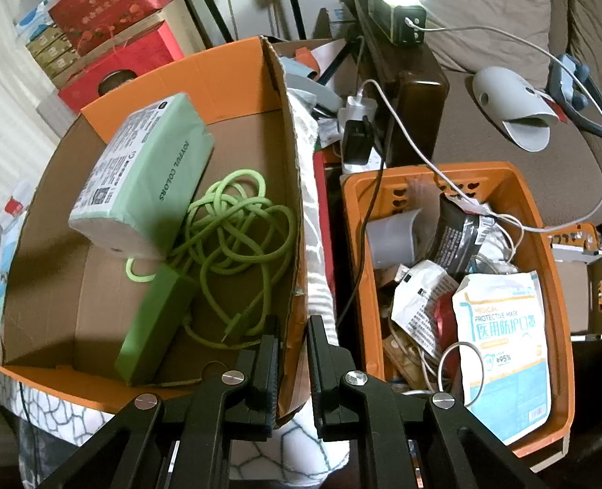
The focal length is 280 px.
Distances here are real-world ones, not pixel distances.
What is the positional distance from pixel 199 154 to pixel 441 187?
0.274m

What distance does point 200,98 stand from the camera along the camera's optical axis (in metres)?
0.268

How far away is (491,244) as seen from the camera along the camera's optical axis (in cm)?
30.2

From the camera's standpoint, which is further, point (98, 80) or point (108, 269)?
point (98, 80)

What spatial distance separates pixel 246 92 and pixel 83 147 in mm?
208

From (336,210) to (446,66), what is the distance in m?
0.541

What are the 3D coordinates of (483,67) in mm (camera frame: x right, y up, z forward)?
(475, 460, 516)

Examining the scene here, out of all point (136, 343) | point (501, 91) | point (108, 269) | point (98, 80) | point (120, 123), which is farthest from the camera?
point (98, 80)

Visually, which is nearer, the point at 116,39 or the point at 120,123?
the point at 120,123

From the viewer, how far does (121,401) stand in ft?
0.360

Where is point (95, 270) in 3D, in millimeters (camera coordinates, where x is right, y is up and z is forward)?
(-216, -26, 242)

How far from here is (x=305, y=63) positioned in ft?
1.937

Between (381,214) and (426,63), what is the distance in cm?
25.3

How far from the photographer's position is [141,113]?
0.207 metres

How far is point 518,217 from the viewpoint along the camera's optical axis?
0.284 metres

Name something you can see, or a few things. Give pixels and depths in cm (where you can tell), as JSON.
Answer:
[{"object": "green power strip", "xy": [156, 326], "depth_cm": 17.4}, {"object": "orange plastic basket", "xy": [545, 250]}, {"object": "medical mask pack", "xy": [506, 345], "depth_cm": 20.9}, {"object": "pale green packaged box", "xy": [142, 179], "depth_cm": 17.5}, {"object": "orange cardboard box", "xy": [216, 77], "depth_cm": 25.0}, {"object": "sofa", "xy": [506, 3]}]

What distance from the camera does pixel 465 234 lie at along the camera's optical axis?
0.812 feet

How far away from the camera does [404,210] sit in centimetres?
34.7
